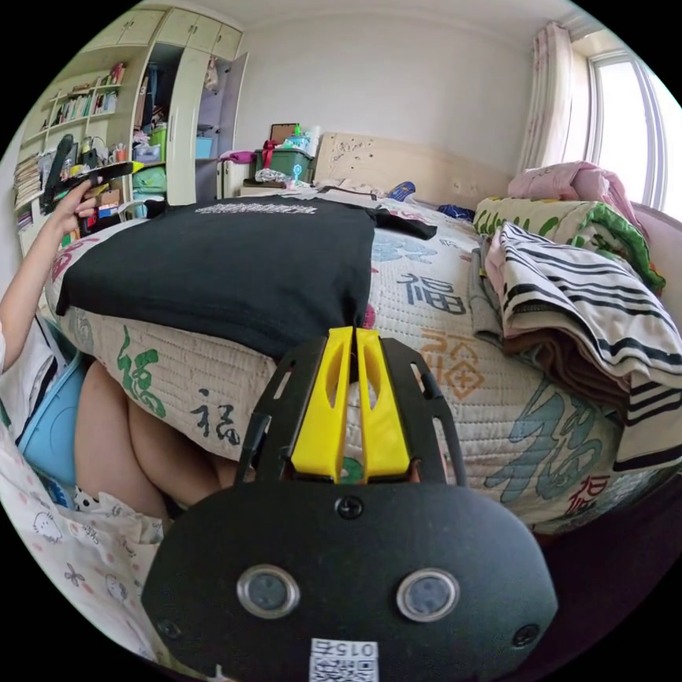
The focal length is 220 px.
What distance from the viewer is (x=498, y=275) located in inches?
11.87

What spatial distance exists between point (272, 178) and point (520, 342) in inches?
124.54

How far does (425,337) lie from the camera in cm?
26.2

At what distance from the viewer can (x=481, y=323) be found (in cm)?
26.7

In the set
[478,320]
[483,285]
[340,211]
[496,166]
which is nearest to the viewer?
[478,320]

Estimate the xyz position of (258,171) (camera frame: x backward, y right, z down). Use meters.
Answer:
(-2.417, -1.166, -2.322)

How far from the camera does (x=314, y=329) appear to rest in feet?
0.752

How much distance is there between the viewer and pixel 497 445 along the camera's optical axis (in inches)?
7.76

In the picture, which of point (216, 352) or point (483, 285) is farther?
point (483, 285)

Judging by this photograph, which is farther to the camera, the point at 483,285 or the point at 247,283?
the point at 483,285

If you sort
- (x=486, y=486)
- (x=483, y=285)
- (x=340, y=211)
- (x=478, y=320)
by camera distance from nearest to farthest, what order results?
(x=486, y=486) → (x=478, y=320) → (x=483, y=285) → (x=340, y=211)

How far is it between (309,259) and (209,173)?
4543mm

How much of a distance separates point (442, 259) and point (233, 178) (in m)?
3.437

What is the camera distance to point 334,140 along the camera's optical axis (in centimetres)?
247.4

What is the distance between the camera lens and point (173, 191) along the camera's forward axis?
7.786 ft

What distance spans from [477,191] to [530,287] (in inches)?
135.75

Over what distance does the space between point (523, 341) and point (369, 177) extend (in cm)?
338.3

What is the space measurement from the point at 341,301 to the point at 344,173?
11.193ft

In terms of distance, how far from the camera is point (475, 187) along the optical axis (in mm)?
2336

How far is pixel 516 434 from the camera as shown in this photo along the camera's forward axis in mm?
196

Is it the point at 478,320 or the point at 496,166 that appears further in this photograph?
the point at 496,166

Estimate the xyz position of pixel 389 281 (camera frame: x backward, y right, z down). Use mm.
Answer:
(-357, 80, -100)

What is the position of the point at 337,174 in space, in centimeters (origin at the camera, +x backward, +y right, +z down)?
(-272.7, -8.0, -243.8)
